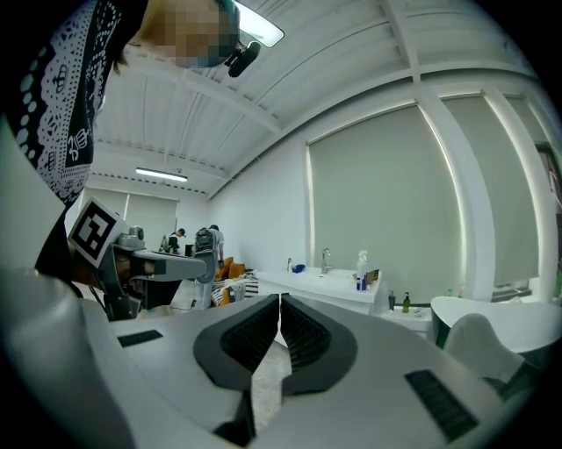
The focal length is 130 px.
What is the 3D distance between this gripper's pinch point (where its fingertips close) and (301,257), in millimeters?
1437

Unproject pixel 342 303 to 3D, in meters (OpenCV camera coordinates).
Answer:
(0.366, 0.450, 0.688)

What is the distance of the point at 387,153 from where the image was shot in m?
1.054

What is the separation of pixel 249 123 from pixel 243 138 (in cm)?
38.7

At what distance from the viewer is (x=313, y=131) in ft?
5.163

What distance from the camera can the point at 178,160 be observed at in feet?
7.285

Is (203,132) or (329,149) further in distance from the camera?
(203,132)

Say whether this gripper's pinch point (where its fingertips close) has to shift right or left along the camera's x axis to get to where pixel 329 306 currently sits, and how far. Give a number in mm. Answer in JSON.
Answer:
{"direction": "right", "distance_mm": 41}

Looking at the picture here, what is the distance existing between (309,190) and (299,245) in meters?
0.731

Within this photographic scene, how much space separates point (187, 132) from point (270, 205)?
1967mm

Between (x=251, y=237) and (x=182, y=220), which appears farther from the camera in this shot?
(x=182, y=220)

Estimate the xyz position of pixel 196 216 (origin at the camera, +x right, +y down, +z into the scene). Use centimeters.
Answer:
(-289.7, -44.4, 396.2)

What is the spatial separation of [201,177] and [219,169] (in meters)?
0.776

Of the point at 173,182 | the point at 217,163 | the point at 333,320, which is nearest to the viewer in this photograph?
the point at 333,320

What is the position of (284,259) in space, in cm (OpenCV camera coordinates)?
(3.7, 38.8, 167.0)

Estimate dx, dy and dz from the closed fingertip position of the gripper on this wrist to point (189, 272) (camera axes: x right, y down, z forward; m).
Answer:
(-0.128, 0.010, 0.056)

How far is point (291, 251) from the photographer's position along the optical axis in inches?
63.33

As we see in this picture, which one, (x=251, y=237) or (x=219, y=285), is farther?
(x=251, y=237)

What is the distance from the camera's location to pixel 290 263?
4.767ft

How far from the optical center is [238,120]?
1621 millimetres

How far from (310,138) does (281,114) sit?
56.0cm

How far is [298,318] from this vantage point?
79 mm

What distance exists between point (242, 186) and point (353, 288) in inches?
106.34

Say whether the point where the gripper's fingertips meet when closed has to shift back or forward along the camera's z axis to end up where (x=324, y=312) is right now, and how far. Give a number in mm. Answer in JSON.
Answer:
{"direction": "back", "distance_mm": 32}

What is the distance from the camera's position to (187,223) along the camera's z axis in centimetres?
375.1

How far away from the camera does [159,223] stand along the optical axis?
321.5 cm

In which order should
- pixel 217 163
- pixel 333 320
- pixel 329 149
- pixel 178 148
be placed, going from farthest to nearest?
1. pixel 217 163
2. pixel 178 148
3. pixel 329 149
4. pixel 333 320
